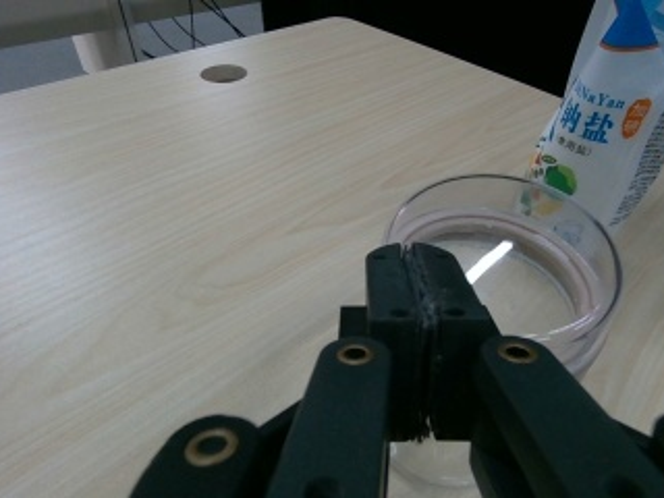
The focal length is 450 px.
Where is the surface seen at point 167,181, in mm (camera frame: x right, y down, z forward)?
(-122, -51, 347)

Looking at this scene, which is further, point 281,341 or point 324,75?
point 324,75

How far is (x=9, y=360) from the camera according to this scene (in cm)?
23.2

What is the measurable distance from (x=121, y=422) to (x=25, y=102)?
0.36m

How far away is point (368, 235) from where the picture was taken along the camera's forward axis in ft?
1.00

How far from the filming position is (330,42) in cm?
58.7

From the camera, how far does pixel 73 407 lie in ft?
0.70

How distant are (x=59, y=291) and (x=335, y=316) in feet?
0.51

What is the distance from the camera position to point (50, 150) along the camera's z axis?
37.5 centimetres

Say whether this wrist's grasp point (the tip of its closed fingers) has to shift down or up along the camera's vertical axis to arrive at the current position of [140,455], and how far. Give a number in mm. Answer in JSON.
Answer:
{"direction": "down", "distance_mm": 82}

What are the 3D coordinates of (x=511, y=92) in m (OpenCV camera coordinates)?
(0.204, -0.177, 0.491)

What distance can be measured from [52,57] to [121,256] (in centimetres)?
178.2

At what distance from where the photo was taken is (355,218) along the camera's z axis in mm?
318

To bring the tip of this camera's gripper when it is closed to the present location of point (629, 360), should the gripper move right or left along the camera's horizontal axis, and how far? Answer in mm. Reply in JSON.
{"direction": "right", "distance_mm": 143}

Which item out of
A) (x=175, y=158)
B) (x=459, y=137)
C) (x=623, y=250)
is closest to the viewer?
(x=623, y=250)

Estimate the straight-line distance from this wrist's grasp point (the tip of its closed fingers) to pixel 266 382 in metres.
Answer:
0.14

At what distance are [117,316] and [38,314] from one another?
0.134 ft

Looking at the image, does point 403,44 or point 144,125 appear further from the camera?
point 403,44

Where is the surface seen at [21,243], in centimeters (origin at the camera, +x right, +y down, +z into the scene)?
(-19.1, -0.3, 29.3)

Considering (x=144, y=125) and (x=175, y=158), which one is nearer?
(x=175, y=158)

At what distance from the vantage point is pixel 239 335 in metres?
0.24

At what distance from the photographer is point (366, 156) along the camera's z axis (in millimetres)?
378

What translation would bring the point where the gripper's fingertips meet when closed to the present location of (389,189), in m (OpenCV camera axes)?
(0.024, -0.052, 0.233)

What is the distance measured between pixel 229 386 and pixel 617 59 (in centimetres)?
23.1

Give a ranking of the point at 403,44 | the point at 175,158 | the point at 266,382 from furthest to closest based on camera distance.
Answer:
the point at 403,44
the point at 175,158
the point at 266,382

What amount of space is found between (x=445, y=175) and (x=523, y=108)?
0.18 meters

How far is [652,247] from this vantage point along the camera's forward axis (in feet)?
0.98
